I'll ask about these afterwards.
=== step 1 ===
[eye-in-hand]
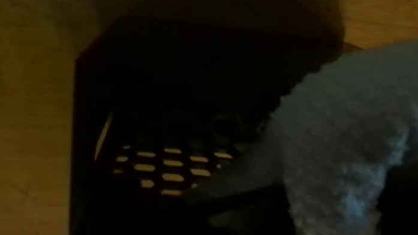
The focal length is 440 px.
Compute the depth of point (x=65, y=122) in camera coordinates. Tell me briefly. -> Along the camera's viewing axis, point (x=65, y=122) is 27.2 cm out.
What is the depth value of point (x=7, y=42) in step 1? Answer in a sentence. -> The estimated depth of point (x=7, y=42) in step 1 from the camera is 25.4 cm.
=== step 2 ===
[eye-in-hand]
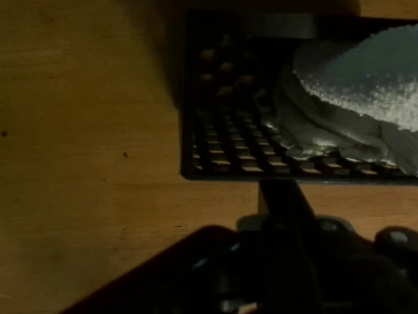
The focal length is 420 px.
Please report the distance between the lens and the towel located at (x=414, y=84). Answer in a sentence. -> Along the camera's viewing axis, the towel located at (x=414, y=84) is 15.3 cm out.
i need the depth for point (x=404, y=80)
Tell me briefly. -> Point (x=404, y=80) is at a depth of 15.6 cm.
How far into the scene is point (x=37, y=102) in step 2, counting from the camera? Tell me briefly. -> Point (x=37, y=102) in step 2 is at a depth of 31.5 cm.
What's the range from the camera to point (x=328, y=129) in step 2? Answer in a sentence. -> The z-distance from the camera to point (x=328, y=129) in step 2 is 22.7 cm.
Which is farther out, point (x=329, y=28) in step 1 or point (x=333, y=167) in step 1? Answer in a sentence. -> Of point (x=329, y=28) in step 1 and point (x=333, y=167) in step 1, the more remote from the camera is point (x=329, y=28) in step 1.
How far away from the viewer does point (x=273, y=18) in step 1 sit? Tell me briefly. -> Point (x=273, y=18) in step 1 sits 25.6 cm from the camera.
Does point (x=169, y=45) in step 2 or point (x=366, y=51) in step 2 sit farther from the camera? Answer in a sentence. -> Of point (x=169, y=45) in step 2 and point (x=366, y=51) in step 2, the more distant from the viewpoint is point (x=169, y=45) in step 2.
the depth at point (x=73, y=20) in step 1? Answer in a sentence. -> Along the camera's viewing axis, point (x=73, y=20) in step 1 is 25.1 cm out.
